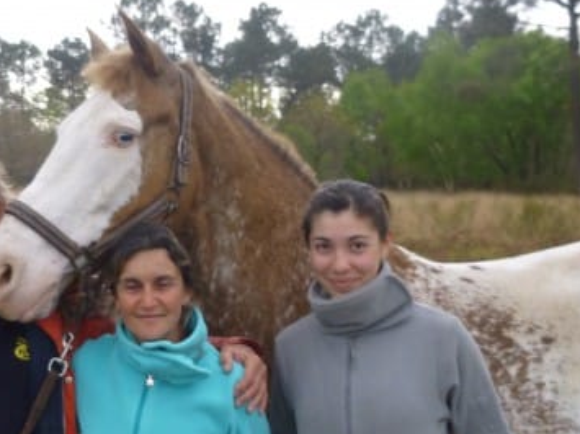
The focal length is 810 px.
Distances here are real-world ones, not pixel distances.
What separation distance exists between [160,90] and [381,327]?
2.85 feet

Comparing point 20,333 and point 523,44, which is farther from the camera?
point 523,44

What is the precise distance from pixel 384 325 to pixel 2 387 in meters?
0.84

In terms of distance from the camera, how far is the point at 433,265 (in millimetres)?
2645

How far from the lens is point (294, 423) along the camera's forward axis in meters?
1.86

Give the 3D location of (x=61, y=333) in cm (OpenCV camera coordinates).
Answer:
(-52, 27, 179)

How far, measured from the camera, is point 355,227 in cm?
176

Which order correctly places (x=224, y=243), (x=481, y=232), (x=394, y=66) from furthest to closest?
(x=394, y=66)
(x=481, y=232)
(x=224, y=243)

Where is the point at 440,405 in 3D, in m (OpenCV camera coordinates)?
(0.30, 0.39, 1.75)

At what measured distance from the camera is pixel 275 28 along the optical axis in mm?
29237

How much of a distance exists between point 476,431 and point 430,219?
12.7 m

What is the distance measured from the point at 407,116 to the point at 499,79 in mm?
4147

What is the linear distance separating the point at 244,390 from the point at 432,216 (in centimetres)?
1309

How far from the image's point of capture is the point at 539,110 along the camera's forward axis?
30880 millimetres

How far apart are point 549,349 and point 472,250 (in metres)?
10.7

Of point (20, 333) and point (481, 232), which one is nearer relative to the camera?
point (20, 333)

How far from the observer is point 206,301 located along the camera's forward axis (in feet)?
7.41

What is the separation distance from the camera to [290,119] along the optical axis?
25.9 m

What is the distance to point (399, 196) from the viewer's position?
64.6 feet

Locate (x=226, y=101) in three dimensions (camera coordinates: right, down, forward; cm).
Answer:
(-19, -34, 238)

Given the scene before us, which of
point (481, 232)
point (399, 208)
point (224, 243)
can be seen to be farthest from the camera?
point (399, 208)

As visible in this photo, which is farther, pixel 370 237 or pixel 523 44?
pixel 523 44

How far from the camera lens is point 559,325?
261 cm
